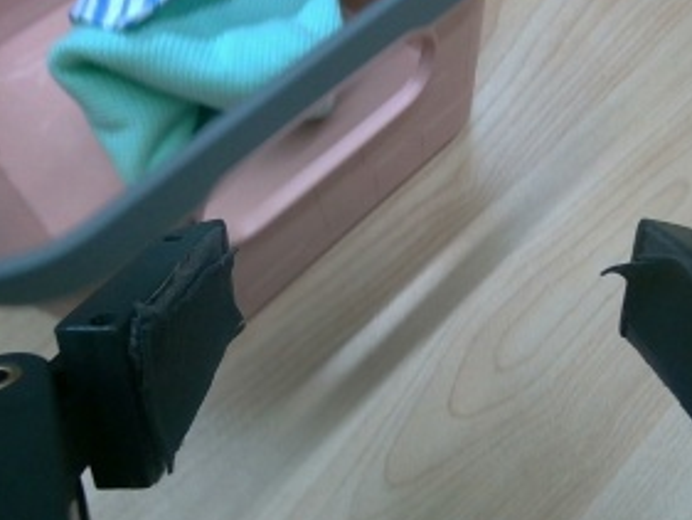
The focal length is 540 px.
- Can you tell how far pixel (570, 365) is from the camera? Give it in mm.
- Approximately 170 mm.
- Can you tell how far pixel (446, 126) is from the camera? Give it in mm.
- Approximately 207 mm.
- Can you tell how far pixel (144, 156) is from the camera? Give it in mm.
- Approximately 207 mm.
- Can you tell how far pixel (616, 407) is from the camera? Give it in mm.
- Approximately 162 mm.
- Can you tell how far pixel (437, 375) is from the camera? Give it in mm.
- Approximately 177 mm.
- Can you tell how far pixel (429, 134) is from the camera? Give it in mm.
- Approximately 199 mm.
